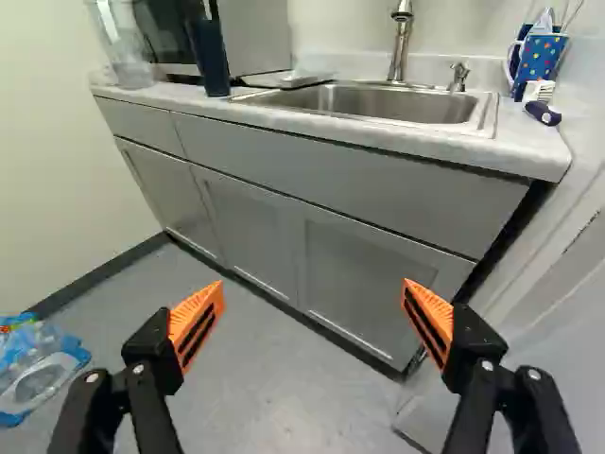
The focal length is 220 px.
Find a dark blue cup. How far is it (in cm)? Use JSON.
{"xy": [209, 57], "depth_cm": 56.7}
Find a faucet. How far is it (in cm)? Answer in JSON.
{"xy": [402, 40], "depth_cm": 66.2}
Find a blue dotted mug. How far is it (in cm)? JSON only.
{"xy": [541, 59], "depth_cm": 50.5}
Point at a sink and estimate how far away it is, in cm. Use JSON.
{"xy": [397, 103], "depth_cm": 73.4}
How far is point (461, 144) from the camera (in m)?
0.332
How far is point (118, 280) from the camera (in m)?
1.163
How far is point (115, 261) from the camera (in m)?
1.199
